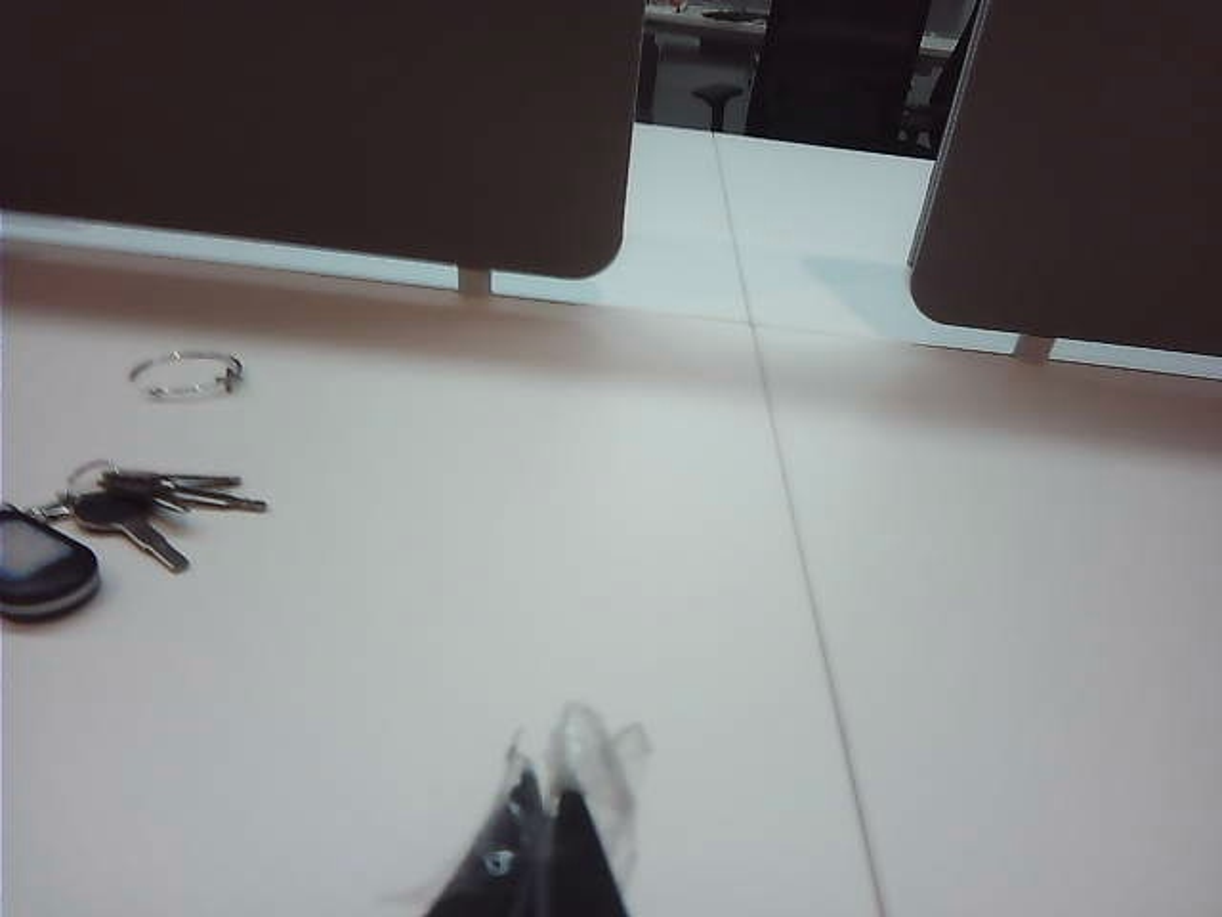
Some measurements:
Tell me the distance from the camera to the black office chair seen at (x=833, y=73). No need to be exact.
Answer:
255 centimetres or so.
